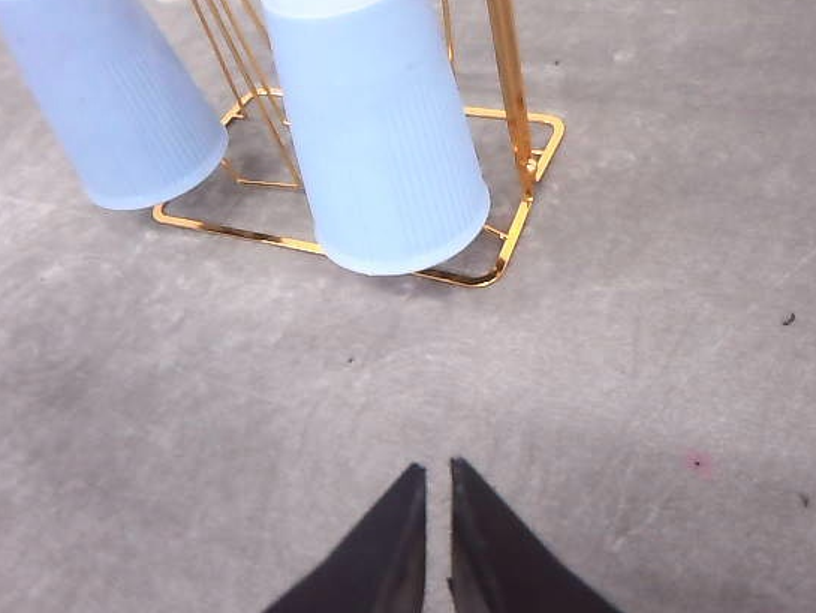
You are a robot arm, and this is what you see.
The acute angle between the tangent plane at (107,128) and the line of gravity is 8°.
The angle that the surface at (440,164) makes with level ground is 82°.
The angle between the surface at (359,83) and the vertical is 10°.
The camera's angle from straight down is 40°.
